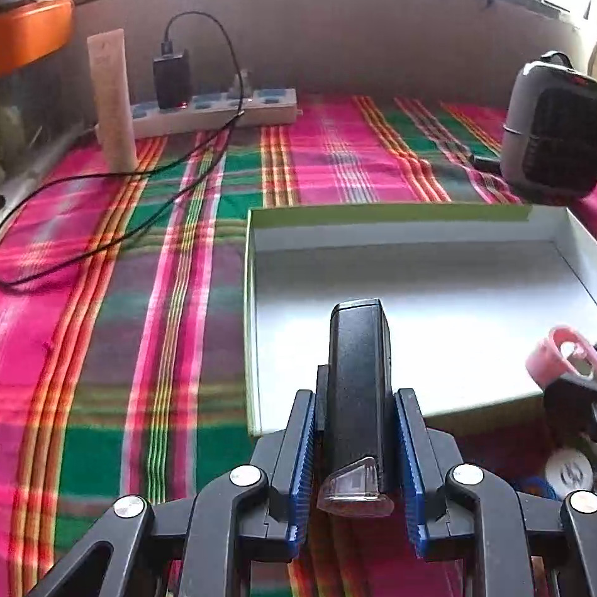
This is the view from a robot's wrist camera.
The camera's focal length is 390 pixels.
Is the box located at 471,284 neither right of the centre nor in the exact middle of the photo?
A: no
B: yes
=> A
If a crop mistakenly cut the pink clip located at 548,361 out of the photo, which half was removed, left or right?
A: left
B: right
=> B
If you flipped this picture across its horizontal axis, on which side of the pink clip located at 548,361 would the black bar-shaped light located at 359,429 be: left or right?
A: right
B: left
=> B
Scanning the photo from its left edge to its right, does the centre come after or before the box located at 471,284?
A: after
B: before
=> B
